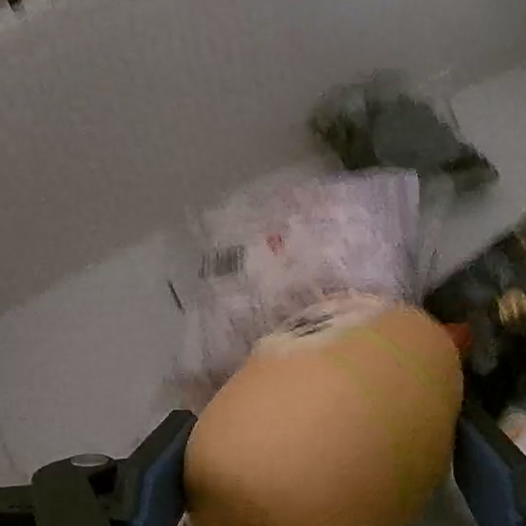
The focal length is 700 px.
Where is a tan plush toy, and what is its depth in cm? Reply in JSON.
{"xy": [321, 452], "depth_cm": 11.6}
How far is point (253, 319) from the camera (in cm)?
19.3
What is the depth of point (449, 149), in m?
0.24
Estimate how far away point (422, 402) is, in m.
0.13
